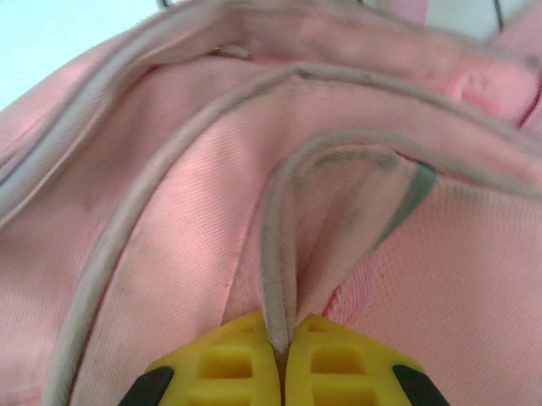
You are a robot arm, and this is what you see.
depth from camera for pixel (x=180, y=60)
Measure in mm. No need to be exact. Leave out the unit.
104

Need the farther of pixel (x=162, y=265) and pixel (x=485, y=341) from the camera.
pixel (x=485, y=341)

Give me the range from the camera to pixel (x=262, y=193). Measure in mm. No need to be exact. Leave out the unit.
92

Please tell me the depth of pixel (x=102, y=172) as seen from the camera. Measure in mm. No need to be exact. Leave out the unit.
99

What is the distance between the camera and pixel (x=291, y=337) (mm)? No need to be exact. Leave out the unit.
74

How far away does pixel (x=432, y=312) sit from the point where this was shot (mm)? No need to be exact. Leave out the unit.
109

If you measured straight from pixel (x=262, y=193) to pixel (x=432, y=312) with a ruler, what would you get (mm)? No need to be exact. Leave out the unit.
69

